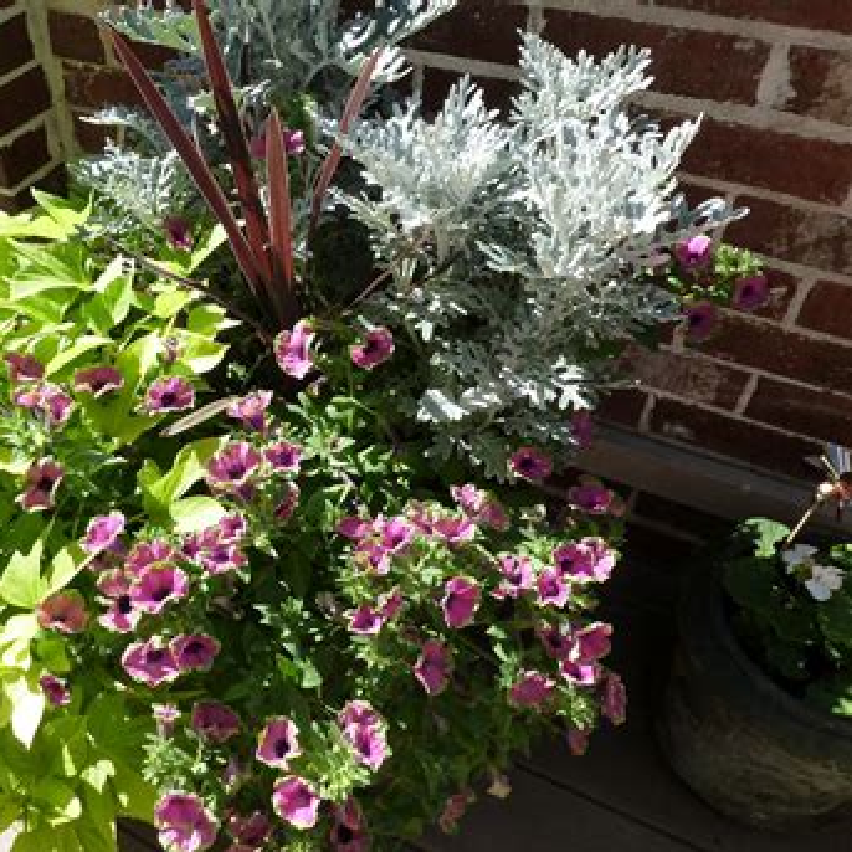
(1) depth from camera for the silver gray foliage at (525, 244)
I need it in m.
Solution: 1.210m.
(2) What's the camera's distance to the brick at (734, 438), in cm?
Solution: 147.4cm.
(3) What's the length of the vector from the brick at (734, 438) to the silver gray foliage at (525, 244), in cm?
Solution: 41.5cm.
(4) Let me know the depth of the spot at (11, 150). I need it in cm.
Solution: 161.0cm.
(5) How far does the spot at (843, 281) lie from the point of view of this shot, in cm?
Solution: 130.6cm.
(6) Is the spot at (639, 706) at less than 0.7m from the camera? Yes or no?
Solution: No.
